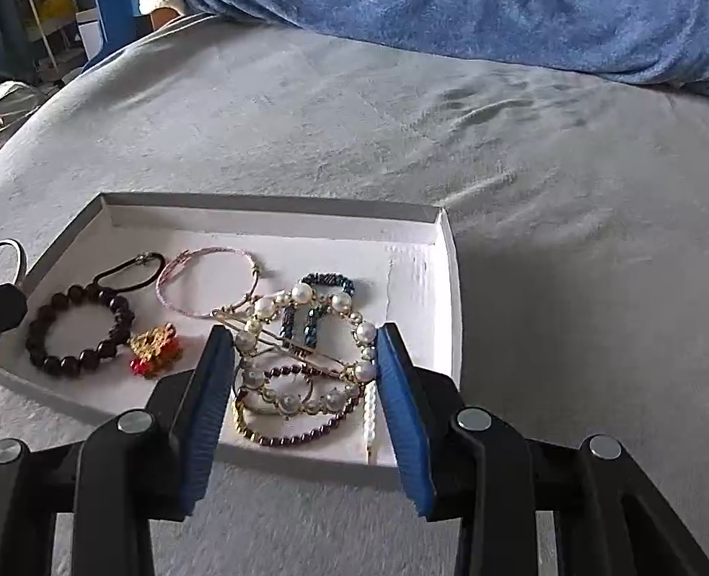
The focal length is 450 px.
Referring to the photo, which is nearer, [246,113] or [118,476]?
[118,476]

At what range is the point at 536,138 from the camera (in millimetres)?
458

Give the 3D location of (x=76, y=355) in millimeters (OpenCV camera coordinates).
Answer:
(-189, 53, 261)

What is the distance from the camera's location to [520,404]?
0.246 m

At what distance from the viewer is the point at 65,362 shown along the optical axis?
0.244 metres

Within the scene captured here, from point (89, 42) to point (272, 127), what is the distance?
5.586 feet

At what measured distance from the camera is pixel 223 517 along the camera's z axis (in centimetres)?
20.1

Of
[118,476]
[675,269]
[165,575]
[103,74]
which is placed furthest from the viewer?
[103,74]

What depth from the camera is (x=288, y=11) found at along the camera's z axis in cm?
75.3

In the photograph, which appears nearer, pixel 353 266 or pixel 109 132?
pixel 353 266

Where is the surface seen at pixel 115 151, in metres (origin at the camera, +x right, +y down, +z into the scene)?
(-0.283, -0.158, 0.455)

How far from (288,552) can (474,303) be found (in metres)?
0.197

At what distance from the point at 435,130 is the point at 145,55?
1.719 feet

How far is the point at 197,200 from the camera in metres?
0.332

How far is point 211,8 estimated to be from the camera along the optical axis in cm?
75.7

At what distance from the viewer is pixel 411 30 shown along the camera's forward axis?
712 millimetres

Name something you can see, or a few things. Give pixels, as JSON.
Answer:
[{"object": "pearl ring", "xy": [306, 357]}]

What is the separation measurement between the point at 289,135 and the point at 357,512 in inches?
15.20
